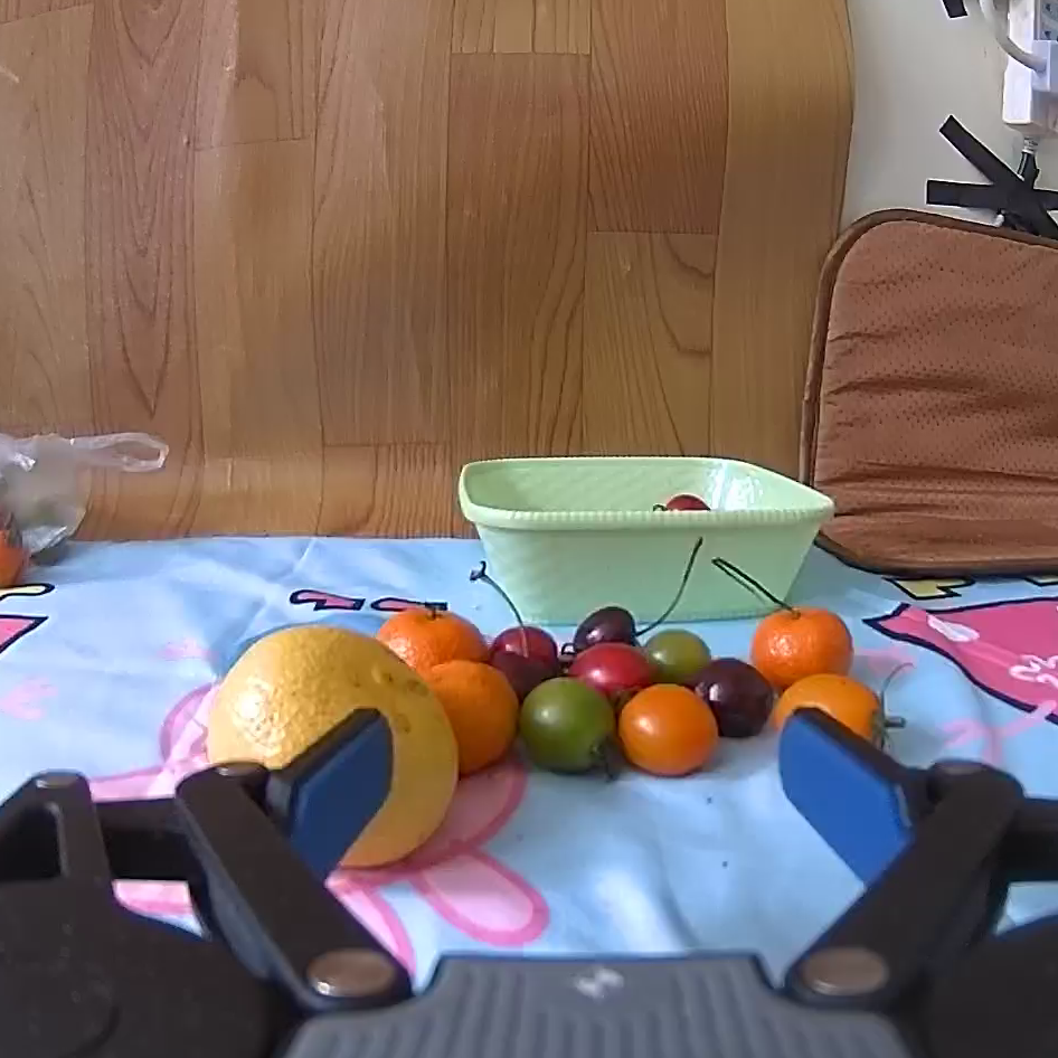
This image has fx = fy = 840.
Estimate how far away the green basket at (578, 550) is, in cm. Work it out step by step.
Real size ≈ 15.2 cm
Opposite edges: (481, 544), (815, 536)
Size in the image = √((815 − 481)² + (544 − 536)²) = 334 px
Distance from the camera = focal length × real size ÷ size in the image = 840 × 15.2 ÷ 334 = 38.2 cm
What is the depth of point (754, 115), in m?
0.494
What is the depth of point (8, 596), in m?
0.376
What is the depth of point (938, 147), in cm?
54.1
